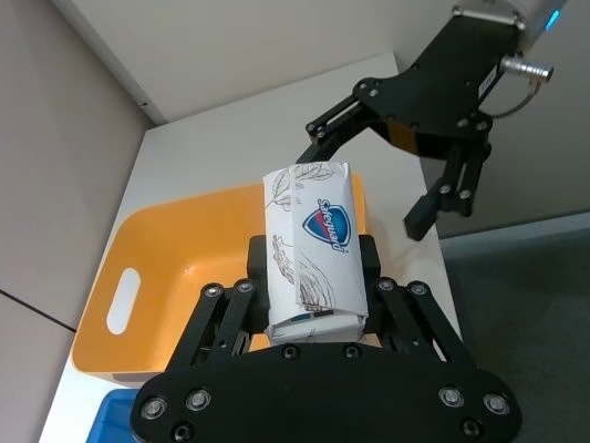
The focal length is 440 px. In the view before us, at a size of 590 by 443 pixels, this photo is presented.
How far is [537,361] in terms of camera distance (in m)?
1.091

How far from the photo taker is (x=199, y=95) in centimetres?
88.0

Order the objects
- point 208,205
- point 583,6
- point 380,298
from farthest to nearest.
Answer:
point 583,6
point 208,205
point 380,298

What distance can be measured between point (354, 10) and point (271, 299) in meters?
0.723

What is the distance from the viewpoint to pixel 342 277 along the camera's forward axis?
0.150 metres

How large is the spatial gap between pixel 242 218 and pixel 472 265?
3.296ft

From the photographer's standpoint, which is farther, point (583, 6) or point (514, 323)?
point (514, 323)

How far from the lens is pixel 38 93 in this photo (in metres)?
0.649

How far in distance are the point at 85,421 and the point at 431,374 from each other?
0.530 m

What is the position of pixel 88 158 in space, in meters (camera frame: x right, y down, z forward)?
(-0.354, -0.107, 0.737)

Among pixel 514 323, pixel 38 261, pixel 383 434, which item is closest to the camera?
pixel 383 434

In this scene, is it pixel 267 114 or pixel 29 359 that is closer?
pixel 29 359

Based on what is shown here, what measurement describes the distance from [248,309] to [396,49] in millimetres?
779

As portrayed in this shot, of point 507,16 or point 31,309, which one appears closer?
point 507,16

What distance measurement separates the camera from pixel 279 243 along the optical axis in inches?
6.19

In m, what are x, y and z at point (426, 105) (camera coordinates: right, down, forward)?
(0.076, -0.067, 0.249)

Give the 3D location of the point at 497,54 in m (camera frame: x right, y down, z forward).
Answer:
(0.121, -0.100, 0.254)

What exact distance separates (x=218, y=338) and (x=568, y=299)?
1.287 m

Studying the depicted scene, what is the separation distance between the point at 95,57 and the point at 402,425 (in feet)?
2.908

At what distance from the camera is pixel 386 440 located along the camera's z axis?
0.098 m

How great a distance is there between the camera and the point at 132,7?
2.374 feet

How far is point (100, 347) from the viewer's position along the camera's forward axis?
0.454 meters

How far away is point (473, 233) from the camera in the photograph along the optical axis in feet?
4.246
